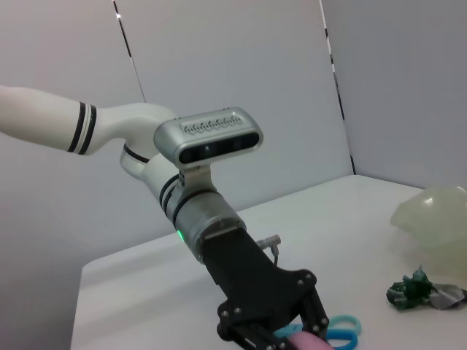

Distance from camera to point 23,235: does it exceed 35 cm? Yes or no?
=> Yes.
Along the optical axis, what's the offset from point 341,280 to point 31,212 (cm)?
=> About 30.8 cm.
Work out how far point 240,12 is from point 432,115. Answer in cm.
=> About 41.9 cm.
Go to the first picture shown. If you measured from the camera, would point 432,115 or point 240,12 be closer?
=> Point 432,115.
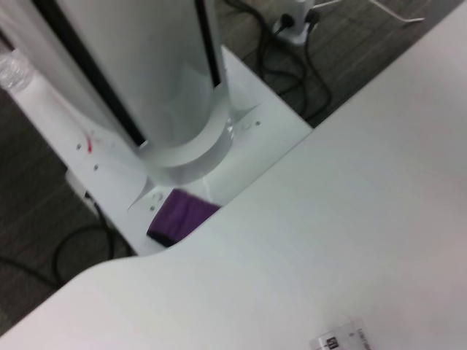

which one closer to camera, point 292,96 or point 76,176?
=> Point 76,176.
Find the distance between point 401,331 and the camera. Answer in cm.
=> About 23.8 cm.
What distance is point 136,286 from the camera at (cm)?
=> About 25.6 cm.
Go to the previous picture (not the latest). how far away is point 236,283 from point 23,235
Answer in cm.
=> About 63.6 cm.
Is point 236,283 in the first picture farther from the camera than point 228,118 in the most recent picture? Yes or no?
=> No.
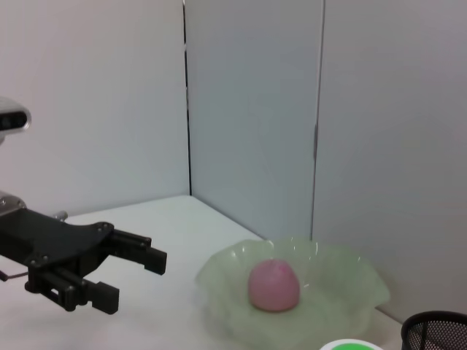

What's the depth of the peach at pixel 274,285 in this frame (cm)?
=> About 52.9 cm.
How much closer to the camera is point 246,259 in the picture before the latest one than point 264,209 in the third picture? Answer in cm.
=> 47.6 cm.
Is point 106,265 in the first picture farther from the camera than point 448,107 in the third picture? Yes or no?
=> Yes.
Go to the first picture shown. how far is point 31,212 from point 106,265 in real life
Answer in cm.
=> About 18.3 cm.
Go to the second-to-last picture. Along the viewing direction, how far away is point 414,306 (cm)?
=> About 24.2 cm.
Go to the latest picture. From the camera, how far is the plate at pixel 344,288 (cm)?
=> About 54.8 cm.
